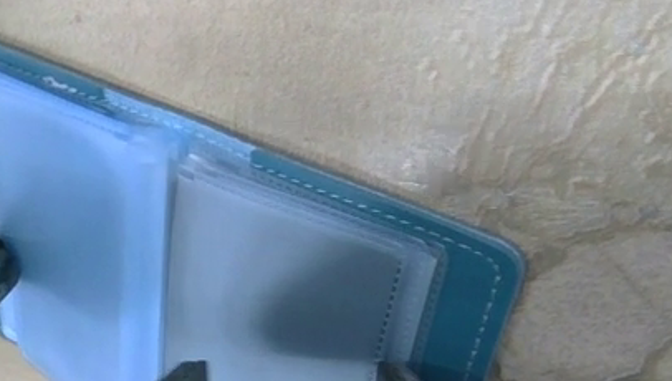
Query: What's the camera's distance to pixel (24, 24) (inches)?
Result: 7.0 in.
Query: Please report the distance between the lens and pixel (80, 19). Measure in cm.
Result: 16.7 cm.
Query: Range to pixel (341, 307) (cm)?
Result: 15.0 cm.
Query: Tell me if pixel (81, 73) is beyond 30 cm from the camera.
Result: No.
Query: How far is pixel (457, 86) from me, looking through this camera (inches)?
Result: 4.9 in.
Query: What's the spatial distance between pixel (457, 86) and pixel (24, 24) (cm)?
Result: 11.4 cm.
